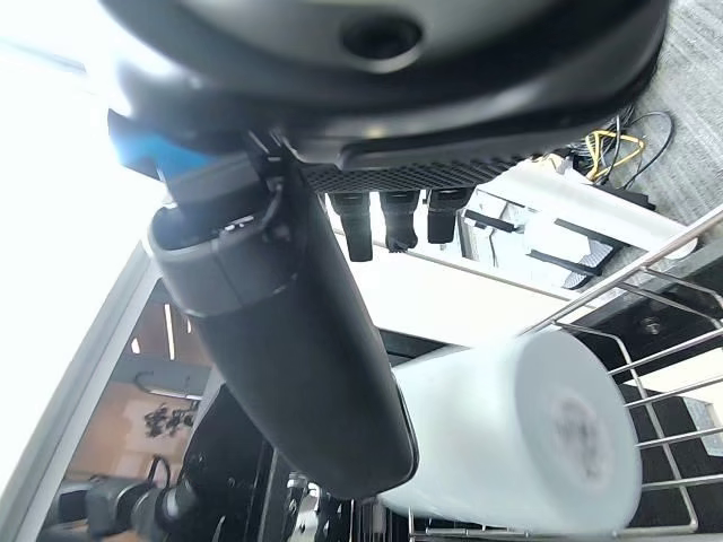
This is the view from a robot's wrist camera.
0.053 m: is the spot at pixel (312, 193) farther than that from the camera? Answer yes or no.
yes

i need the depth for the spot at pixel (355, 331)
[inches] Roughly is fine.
3 in

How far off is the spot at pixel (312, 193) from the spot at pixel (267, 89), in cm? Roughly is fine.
2 cm

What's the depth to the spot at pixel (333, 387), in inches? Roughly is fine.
3 in

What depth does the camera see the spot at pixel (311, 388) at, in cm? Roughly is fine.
8 cm

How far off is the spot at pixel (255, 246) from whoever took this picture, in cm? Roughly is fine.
6 cm

